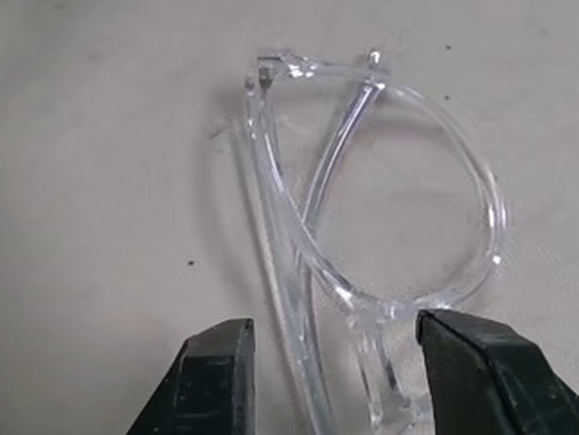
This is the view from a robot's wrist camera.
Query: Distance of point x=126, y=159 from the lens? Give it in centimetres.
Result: 15.2 centimeters
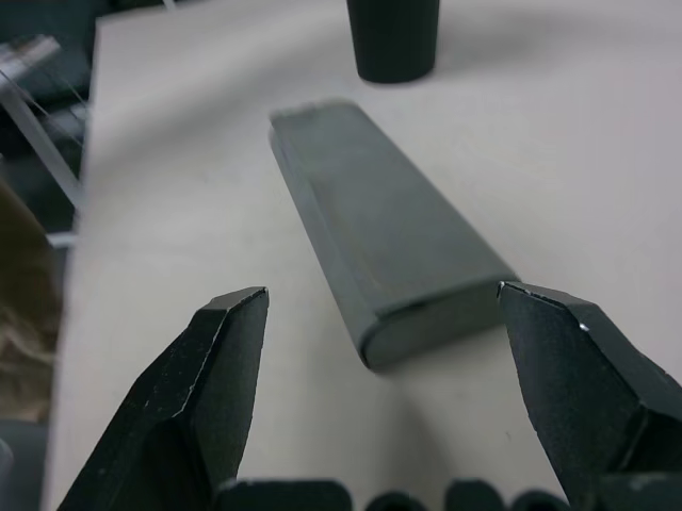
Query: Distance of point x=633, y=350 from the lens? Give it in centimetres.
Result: 6.6 centimeters
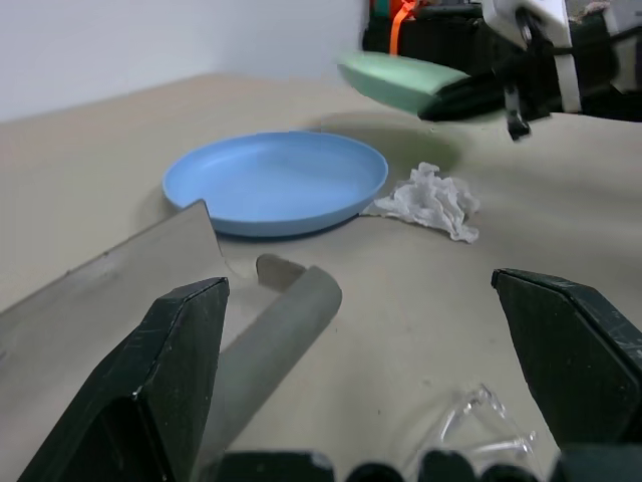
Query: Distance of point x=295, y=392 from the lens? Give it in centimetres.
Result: 18.2 centimeters
